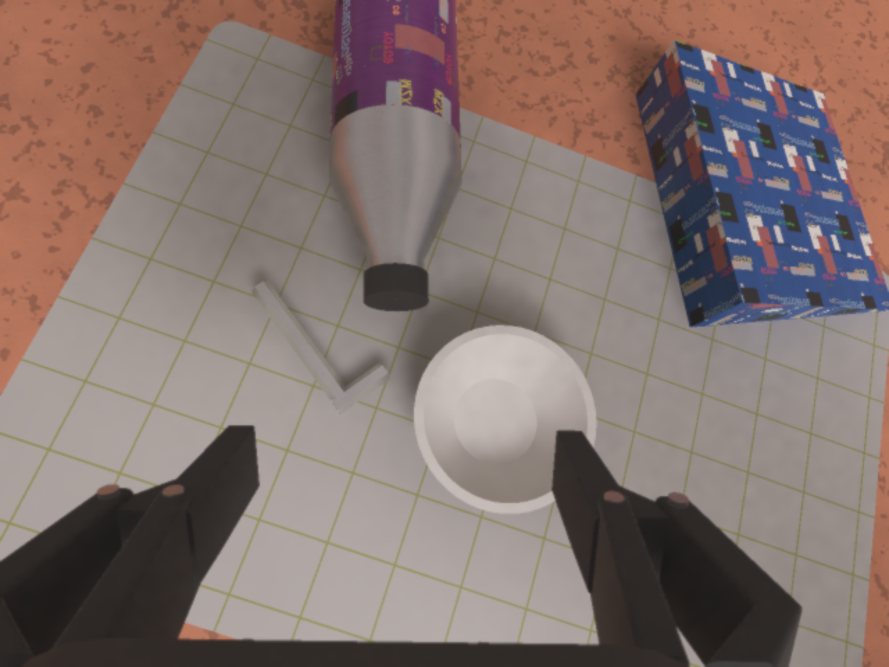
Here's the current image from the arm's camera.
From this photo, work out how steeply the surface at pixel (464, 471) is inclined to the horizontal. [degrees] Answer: 51°
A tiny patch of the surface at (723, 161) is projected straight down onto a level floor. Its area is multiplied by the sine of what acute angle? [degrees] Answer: 72°
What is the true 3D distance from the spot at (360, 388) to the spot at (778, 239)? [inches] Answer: 9.2 inches
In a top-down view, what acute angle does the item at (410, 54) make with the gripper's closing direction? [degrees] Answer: 88°
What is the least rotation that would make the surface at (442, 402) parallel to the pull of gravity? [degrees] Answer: 40°
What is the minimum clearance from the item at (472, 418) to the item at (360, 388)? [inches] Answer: 0.9 inches
